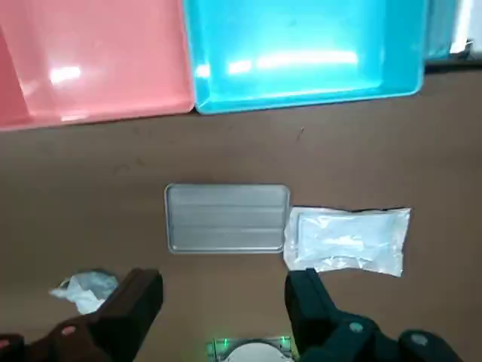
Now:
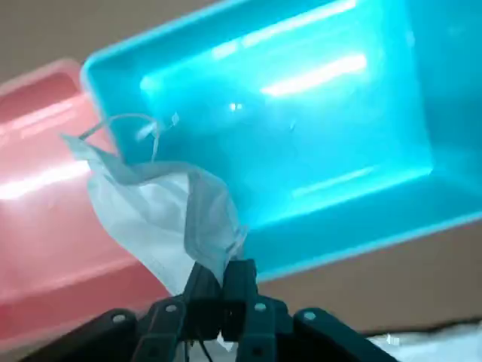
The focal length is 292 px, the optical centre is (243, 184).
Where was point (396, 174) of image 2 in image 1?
[352, 87]
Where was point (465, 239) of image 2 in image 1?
[389, 151]
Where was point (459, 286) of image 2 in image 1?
[379, 188]
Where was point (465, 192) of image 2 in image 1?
[391, 92]
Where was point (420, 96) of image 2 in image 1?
[378, 32]
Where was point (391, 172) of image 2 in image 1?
[348, 84]
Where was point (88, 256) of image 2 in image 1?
[108, 104]
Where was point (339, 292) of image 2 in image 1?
[294, 176]
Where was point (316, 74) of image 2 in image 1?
out of view
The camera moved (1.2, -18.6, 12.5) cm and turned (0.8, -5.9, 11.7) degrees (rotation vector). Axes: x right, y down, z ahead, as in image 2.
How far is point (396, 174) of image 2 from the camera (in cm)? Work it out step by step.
In image 1: (352, 87)
Lens distortion: small
With the camera's turn undone = (352, 87) rotated by (-0.8, 5.9, -11.7) degrees = (364, 64)
Parallax in y = 64 - 174 = -110 px
Pixels from centre = 64 - 184 = -120 px
Depth = (focal length × move down - pixels from centre × move ahead) / parallax = (292 × (-18.6) - (-120) × 12.5) / (-110) = (-5431.2 - (-1500)) / (-110) = -3931.2 / (-110) = 35.7 cm
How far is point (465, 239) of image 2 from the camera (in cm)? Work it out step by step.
In image 1: (389, 151)
Lens distortion: small
With the camera's turn undone = (389, 151) rotated by (-0.8, 5.9, -11.7) degrees = (418, 120)
Parallax in y = 120 - 239 = -119 px
Pixels from centre = 120 - 184 = -64 px
Depth = (focal length × move down - pixels from centre × move ahead) / parallax = (292 × (-18.6) - (-64) × 12.5) / (-119) = (-5431.2 - (-800)) / (-119) = -4631.2 / (-119) = 38.9 cm
